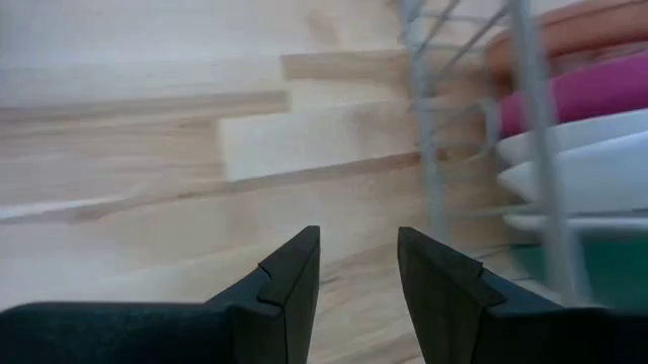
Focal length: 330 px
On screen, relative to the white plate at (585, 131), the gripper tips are lower.
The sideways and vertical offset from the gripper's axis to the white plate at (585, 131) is 0.117m to the right and 0.026m up.
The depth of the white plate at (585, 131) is 0.159m.
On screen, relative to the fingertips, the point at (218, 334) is lower.
